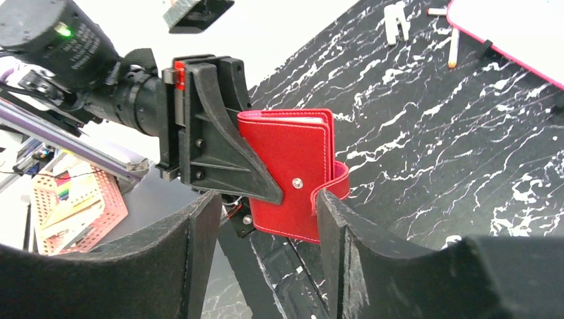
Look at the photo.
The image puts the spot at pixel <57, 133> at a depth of 63.4 centimetres.
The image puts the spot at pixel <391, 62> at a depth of 60.3 centimetres.
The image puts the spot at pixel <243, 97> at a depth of 24.6 centimetres.
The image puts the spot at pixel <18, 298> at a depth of 3.7 centimetres.
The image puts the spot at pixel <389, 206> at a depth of 46.8 centimetres.
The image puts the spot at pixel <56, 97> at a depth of 26.0 centimetres.
